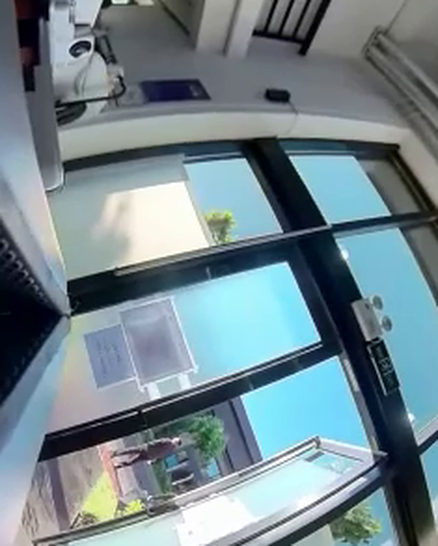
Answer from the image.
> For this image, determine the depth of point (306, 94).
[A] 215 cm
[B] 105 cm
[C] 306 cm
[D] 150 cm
A
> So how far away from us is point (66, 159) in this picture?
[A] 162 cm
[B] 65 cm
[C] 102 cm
A
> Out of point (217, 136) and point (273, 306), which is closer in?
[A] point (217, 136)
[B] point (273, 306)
B
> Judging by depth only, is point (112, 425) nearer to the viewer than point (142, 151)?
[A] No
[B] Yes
B
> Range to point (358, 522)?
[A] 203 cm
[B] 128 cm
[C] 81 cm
B
